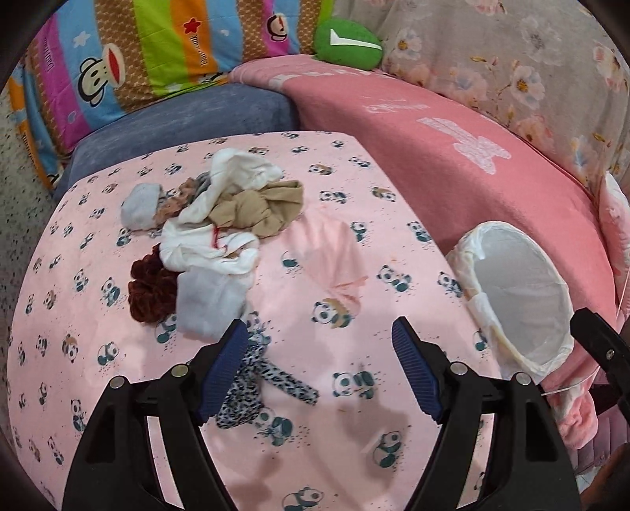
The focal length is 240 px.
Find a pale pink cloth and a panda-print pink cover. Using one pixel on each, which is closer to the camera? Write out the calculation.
Pale pink cloth: pixel (330, 251), depth: about 25.3 cm
Panda-print pink cover: pixel (354, 393), depth: about 17.0 cm
Comparison: 17.0 < 25.3
Closer: panda-print pink cover
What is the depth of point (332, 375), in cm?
17.8
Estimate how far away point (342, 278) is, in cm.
23.3
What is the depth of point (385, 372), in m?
0.18
